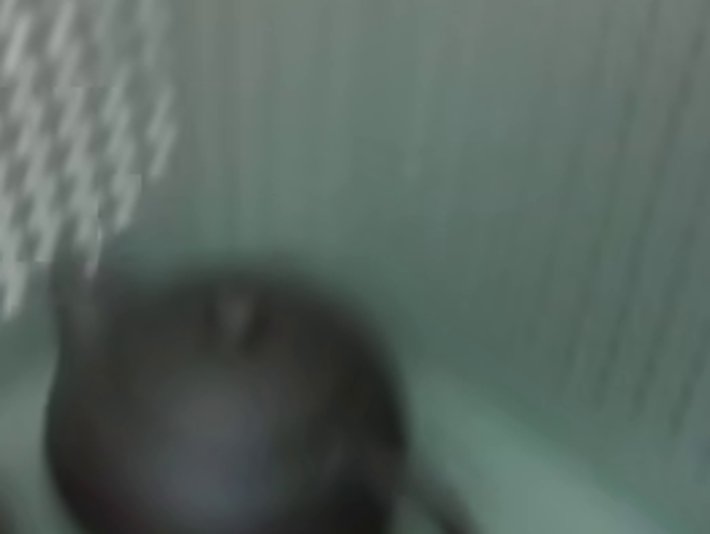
Tell me the distance from the viewpoint to pixel (x=452, y=325). Give it in meters. Approx. 0.405 m
Range to the dark teapot near (x=229, y=431) (meters)? Approx. 0.354 m
Pixel (x=393, y=317): less than 0.96 m from camera? Yes or no? Yes
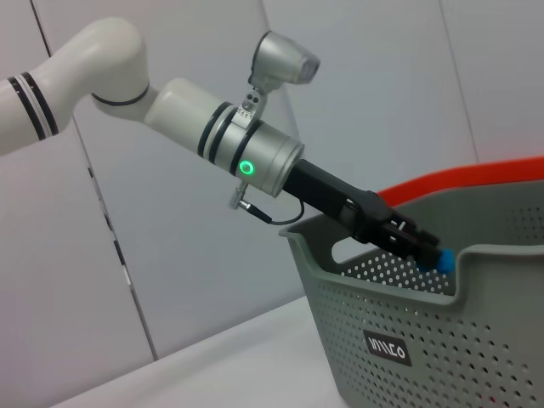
Tell me the distance from the viewpoint to pixel (x=120, y=194). Give it in meters. Approx. 0.883 m
Range to the blue block near (x=444, y=258) (meters)? Approx. 0.544 m
Pixel (x=121, y=329): less than 0.44 m from camera? Yes or no? No
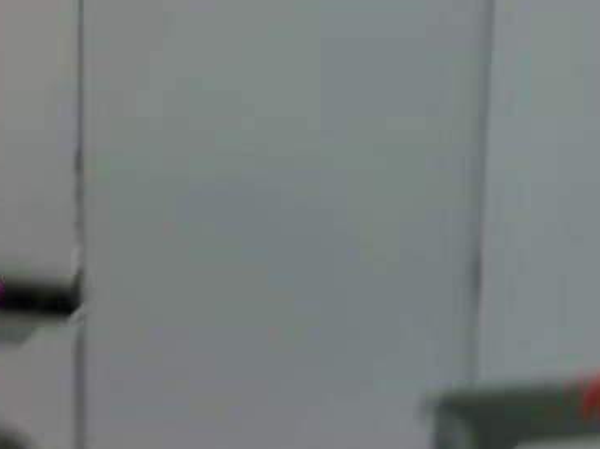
Tell me the distance from the viewpoint to the pale wall near (x=290, y=130). Give it in meters. Approx. 0.900 m
Range to pixel (x=301, y=175) (meters)? Approx. 0.907 m
Pixel (x=470, y=446): less than 0.99 m from camera? Yes or no? Yes
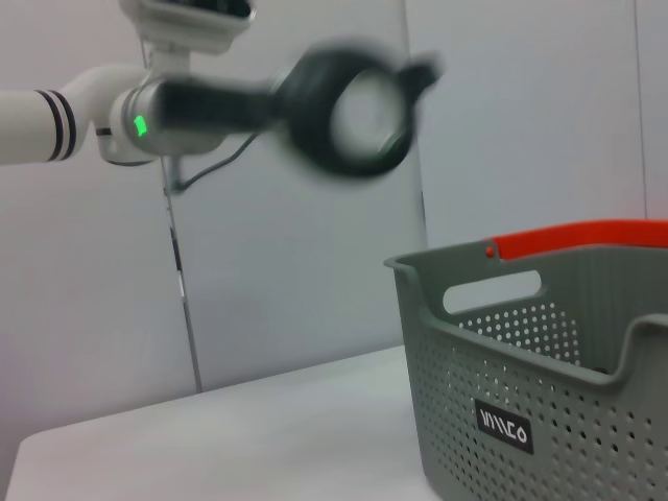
Tell me the distance from the viewpoint to the storage bin near (x=544, y=397). Give it in meters. Approx. 0.359 m
Range to pixel (x=341, y=348) (meters)? Approx. 0.956 m
Pixel (x=32, y=354): less than 2 m from camera? Yes or no? Yes
